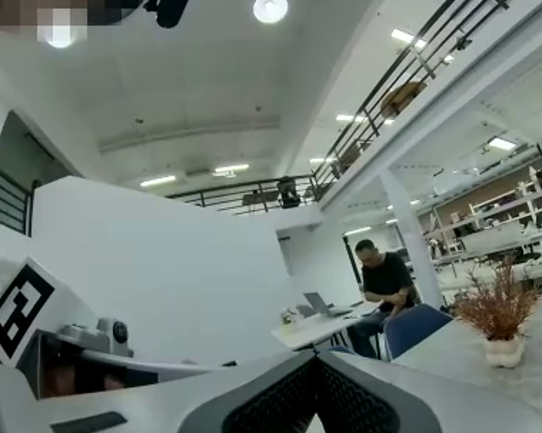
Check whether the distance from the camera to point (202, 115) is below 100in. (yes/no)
no
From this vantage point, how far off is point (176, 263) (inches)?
about 110.9in
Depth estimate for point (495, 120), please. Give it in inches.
about 86.1in
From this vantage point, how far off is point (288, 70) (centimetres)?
about 446.2cm
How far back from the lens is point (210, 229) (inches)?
about 123.4in
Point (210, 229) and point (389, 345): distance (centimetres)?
about 281.9cm
